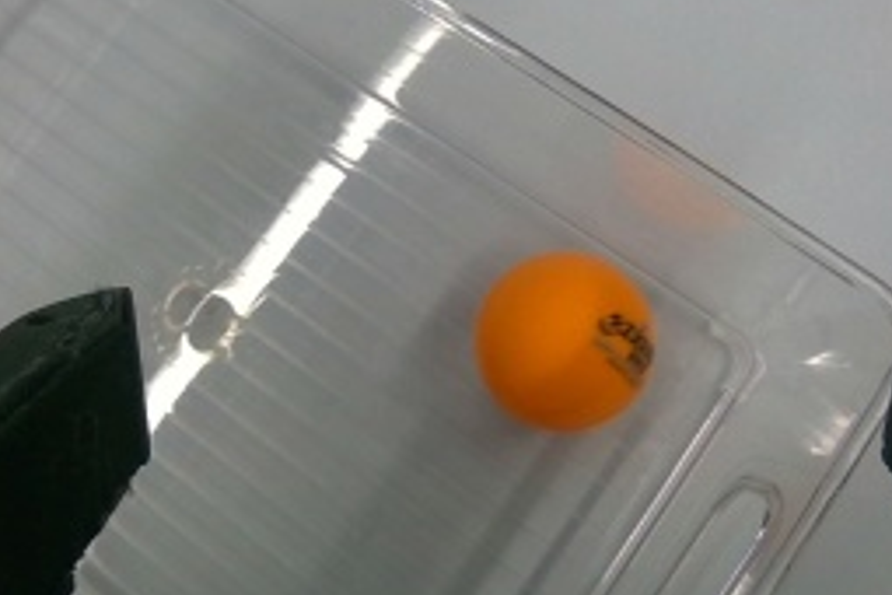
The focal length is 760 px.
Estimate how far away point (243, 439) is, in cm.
20.3
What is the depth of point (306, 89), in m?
0.216
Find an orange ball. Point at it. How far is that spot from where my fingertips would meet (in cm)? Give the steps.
Where the fingertips would meet: at (512, 316), depth ≈ 11.4 cm
Orange ball: at (571, 337), depth ≈ 16.3 cm
Forward = object depth − fingertip depth = 16.3 − 11.4 = 4.9 cm
Right of the fingertips ≈ 1.7 cm
Down from the fingertips ≈ 0.8 cm
Total distance = √(forward² + right² + down²) = √(4.9² + 1.7² + 0.8²) = 5.2 cm
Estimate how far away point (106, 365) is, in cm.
7.9
